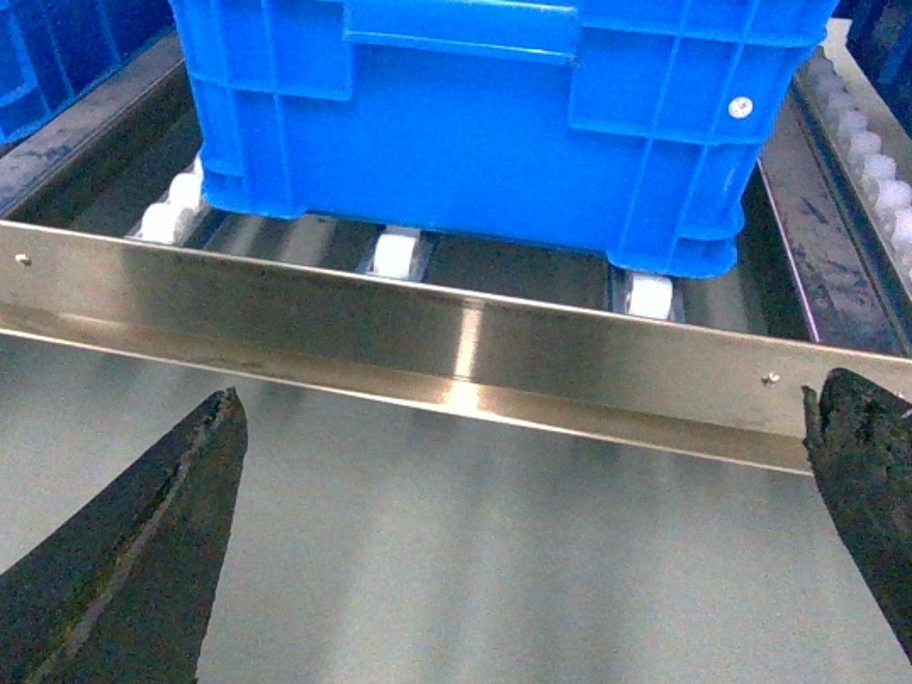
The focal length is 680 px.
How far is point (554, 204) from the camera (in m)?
0.36
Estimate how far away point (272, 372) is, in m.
0.42
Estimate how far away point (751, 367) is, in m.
0.35
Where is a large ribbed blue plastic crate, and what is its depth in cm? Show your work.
Position in the image: (498, 73)
Opposite edges: (189, 73), (793, 73)
Span in pixels = 793 - 189 = 604 px
Physical span ≈ 28.7 cm
Distance = focal length * physical span / span in pixels = 680 * 28.7 / 604 = 32.3 cm
